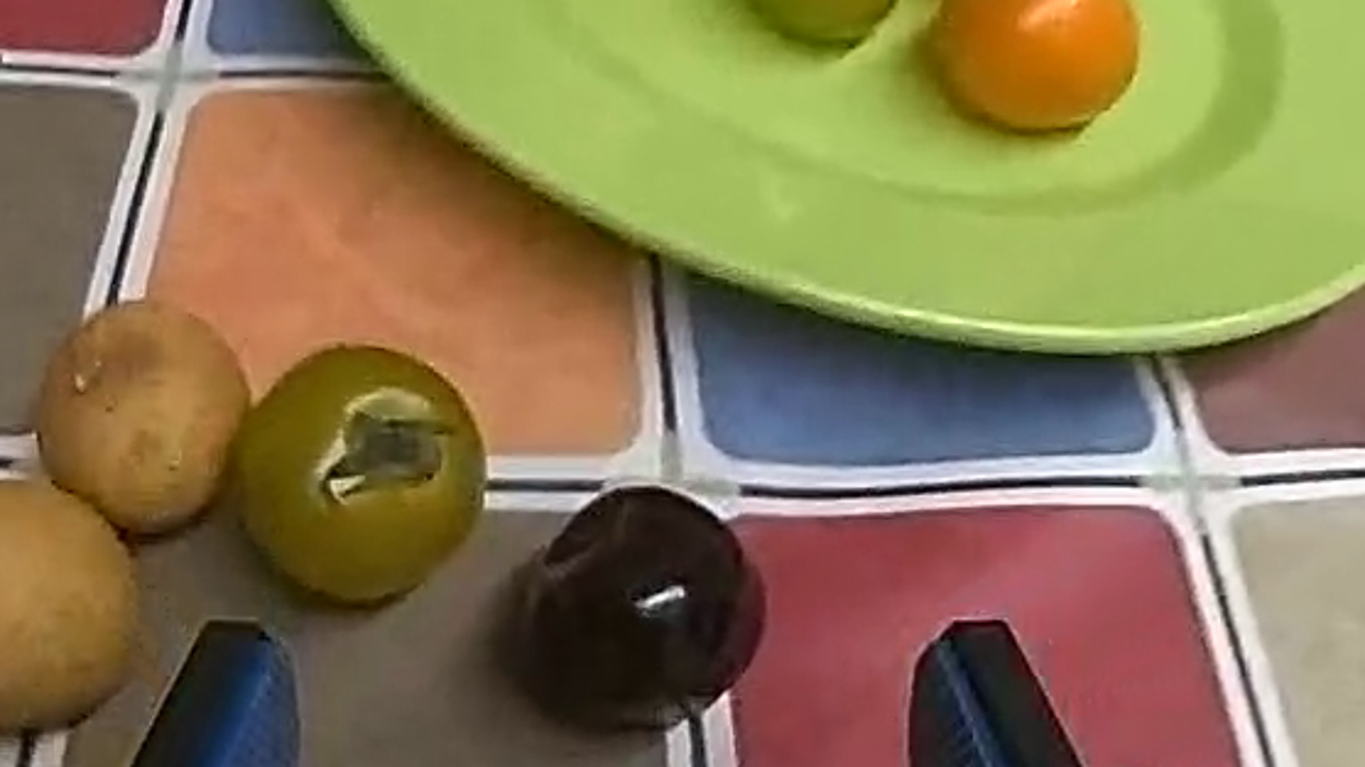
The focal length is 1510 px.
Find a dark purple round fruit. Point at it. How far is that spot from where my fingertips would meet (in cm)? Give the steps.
Where the fingertips would meet: pixel (617, 663), depth ≈ 12.9 cm
Dark purple round fruit: pixel (633, 606), depth ≈ 15.4 cm
Forward = object depth - fingertip depth = 15.4 - 12.9 = 2.5 cm
Right of the fingertips ≈ 0.2 cm
Down from the fingertips ≈ 0.1 cm
Distance = √(forward² + right² + down²) = √(2.5² + 0.2² + 0.1²) = 2.5 cm
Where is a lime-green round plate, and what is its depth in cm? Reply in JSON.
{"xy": [582, 128], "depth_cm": 21.1}
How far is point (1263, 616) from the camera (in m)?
0.188
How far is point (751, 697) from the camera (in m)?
0.171
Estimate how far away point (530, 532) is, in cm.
18.3
